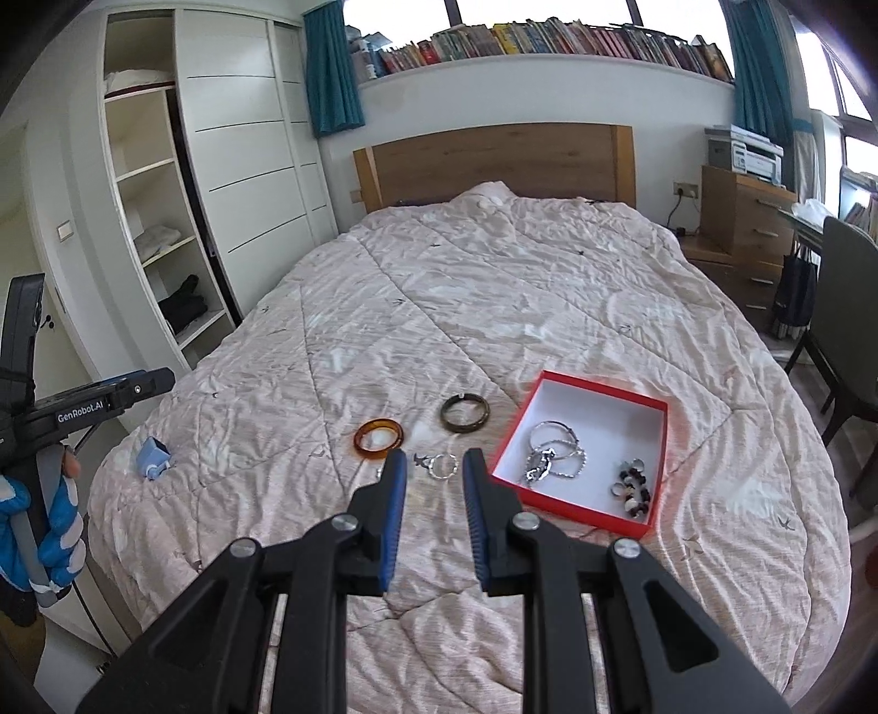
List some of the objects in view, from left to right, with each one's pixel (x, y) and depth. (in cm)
black bag: [183, 306]; 115.2 cm
silver bracelet: [431, 463]; 43.9 cm
red and white box: [614, 426]; 43.2 cm

